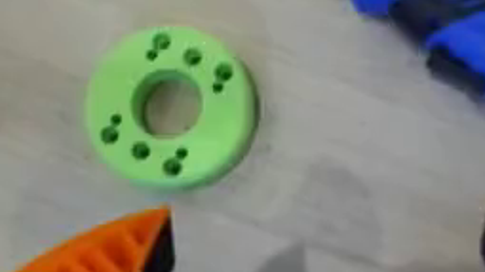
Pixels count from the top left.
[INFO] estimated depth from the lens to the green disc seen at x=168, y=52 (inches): 14.6
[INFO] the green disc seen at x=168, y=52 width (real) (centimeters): 9.0
